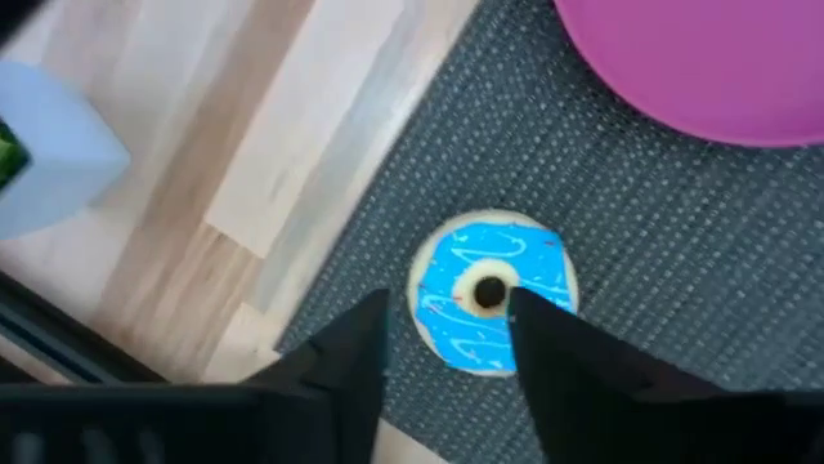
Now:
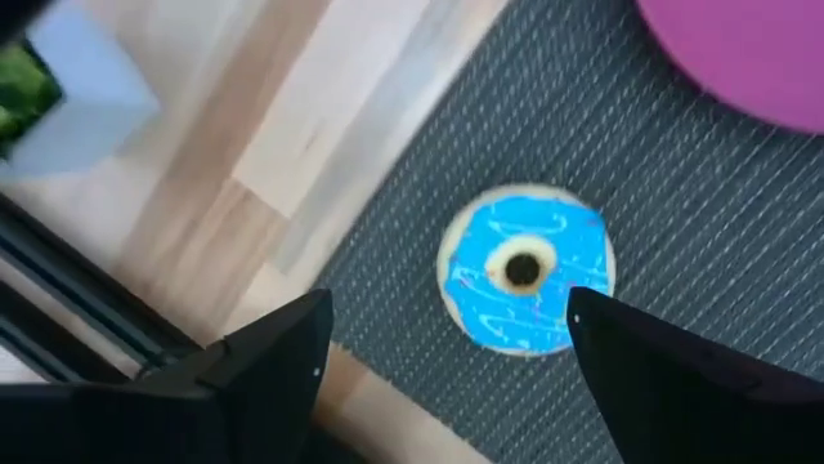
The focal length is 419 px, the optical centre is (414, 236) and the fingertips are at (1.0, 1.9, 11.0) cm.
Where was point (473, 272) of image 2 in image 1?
[440, 299]
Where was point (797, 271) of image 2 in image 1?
[748, 272]
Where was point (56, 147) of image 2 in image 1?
[25, 208]
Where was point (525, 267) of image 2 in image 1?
[495, 290]
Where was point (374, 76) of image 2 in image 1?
[335, 117]
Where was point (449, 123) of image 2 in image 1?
[410, 156]
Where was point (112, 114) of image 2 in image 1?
[82, 171]
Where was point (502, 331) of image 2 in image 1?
[474, 354]
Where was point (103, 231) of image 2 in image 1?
[79, 284]
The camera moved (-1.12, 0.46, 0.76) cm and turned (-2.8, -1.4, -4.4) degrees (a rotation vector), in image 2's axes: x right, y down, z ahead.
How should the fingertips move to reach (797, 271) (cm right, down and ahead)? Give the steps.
In image 1: (748, 272)
Lens distortion: small
Corrected for the turn = (748, 272) rotated by (2.8, 1.4, 4.4) degrees = (760, 278)
Shift in x = 760 - 797 = -37 px
Pixels from centre = 760 - 414 = 346 px
Depth = (focal length * move right - pixels from centre * move ahead) / shift = (419 * (-1.12) - 346 * 0.76) / (-37) = (-469.28 - 262.96) / (-37) = -732.24 / (-37) = 19.8 cm
Right of the camera: about 18.4 cm
Down from the camera: about 1.7 cm
From the fingertips = (right, down, depth) - fingertips = (18.4, 1.7, 19.8) - (1.0, 1.9, 11.0) = (17.4, -0.2, 8.8) cm
Is that point where the fingertips would close? no
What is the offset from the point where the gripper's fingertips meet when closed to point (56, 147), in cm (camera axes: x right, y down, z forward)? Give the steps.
In image 1: (25, 208)
Lens distortion: small, but the shift is too small to rely on once the turn is undone
Depth: about 19.1 cm
Right of the camera: about -16.6 cm
Down from the camera: about -4.1 cm
From the fingertips = (right, down, depth) - fingertips = (-16.6, -4.1, 19.1) - (1.0, 1.9, 11.0) = (-17.6, -6.0, 8.1) cm
Is that point where the fingertips would close? no
